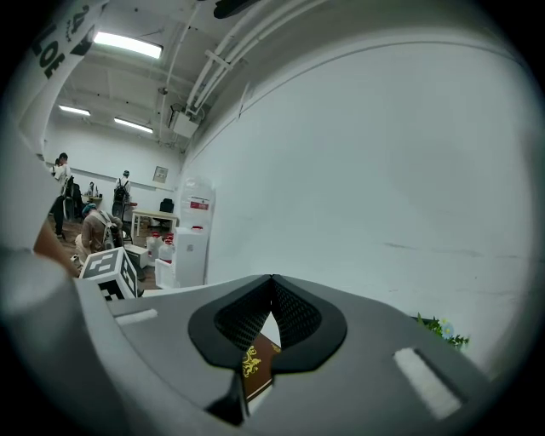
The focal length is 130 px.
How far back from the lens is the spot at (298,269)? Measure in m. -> 0.497
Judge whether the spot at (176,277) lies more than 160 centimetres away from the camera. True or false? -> False
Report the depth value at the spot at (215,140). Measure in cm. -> 149.7
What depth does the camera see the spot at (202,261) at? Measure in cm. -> 105.6
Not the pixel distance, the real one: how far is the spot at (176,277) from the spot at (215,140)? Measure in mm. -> 1641
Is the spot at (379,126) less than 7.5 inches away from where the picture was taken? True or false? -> False
